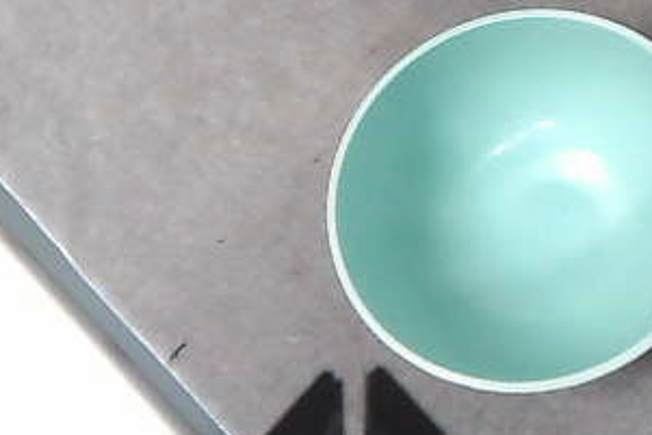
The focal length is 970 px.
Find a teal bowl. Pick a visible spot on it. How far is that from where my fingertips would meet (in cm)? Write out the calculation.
Where the fingertips would meet: pixel (356, 402), depth ≈ 12.3 cm
Teal bowl: pixel (531, 198), depth ≈ 34.1 cm
Forward = object depth − fingertip depth = 34.1 − 12.3 = 21.8 cm
Right of the fingertips ≈ 6.3 cm
Down from the fingertips ≈ -1.9 cm
Total distance = √(forward² + right² + down²) = √(21.8² + 6.3² + (-1.9)²) = 22.8 cm
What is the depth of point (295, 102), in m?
0.40
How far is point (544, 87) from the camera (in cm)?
32.9
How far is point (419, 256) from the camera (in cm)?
33.5
